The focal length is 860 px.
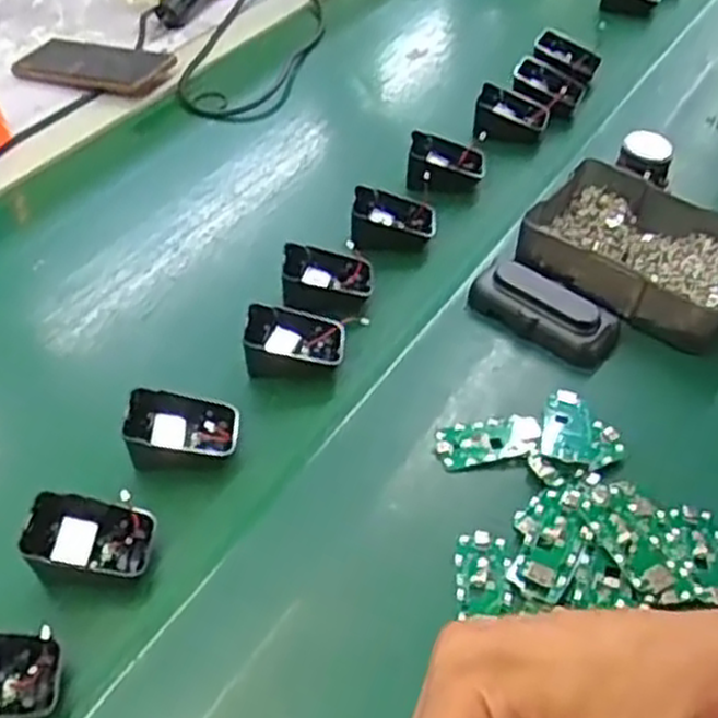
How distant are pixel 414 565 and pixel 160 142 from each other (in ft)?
1.811

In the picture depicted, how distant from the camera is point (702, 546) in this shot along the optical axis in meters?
0.505

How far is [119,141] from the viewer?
0.870m

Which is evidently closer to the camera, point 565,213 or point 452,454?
point 452,454

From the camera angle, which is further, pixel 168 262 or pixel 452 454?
pixel 168 262

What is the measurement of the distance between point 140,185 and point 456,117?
2.131ft

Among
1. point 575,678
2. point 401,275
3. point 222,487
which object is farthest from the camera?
point 401,275

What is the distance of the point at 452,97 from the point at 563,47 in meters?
0.450

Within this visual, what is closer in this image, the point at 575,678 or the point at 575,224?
the point at 575,678

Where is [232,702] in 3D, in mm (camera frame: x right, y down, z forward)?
(-64, 173, 434)

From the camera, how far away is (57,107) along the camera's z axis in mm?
888

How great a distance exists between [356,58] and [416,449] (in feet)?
2.683

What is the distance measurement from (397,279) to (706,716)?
46.4 cm

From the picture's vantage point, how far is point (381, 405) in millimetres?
582

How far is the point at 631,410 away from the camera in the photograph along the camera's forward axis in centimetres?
57.2

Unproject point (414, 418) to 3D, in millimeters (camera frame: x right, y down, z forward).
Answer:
(37, 40, 577)

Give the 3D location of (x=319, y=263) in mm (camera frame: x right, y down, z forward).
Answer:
(-30, -73, 659)

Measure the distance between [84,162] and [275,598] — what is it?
1.784ft

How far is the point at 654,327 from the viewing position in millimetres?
627

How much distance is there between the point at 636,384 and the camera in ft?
1.950

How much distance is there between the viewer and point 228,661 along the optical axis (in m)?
0.458

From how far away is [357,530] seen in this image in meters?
0.516

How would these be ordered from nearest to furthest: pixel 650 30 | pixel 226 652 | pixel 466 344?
pixel 226 652
pixel 466 344
pixel 650 30
